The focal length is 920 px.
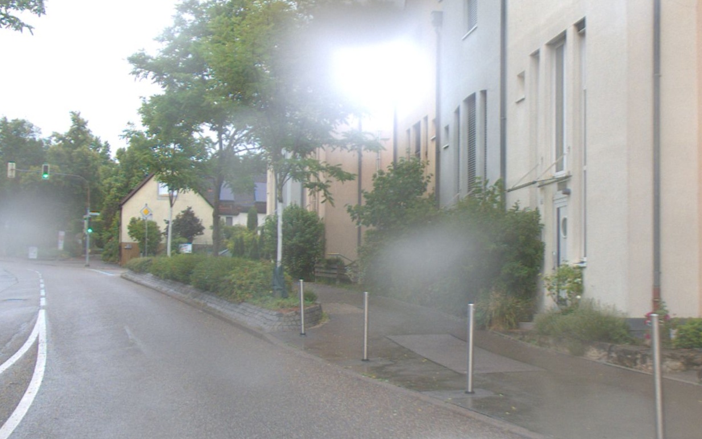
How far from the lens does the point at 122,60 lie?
26.7 m

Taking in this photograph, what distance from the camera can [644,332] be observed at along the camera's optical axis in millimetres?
13584

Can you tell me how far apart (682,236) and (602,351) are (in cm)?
233

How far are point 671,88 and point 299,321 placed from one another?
7.63 metres

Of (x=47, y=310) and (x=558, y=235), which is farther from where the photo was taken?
(x=47, y=310)

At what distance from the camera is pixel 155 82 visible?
26.8 m

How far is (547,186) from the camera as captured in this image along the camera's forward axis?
1717 cm

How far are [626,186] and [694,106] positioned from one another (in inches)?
65.0

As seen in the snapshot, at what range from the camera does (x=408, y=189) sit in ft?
77.9

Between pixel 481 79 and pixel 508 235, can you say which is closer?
pixel 508 235

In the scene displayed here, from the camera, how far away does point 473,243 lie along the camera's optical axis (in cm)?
1733

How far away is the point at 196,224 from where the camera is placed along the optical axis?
6666cm

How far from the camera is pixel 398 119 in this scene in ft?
97.4

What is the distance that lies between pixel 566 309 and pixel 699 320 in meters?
2.83

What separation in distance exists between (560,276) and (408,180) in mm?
8739

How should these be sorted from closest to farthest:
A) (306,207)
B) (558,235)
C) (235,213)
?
(558,235), (306,207), (235,213)

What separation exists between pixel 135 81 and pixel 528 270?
50.6 feet

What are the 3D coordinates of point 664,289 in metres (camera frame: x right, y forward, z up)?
(4.77, 13.70, -1.01)

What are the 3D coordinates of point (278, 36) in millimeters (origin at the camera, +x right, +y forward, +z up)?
(-1558, 20141, 3769)

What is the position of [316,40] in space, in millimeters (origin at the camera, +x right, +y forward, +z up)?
(-723, 19524, 3596)

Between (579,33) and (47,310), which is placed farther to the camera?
(47,310)

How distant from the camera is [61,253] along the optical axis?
81.1m

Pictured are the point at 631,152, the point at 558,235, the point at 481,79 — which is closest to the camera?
the point at 631,152
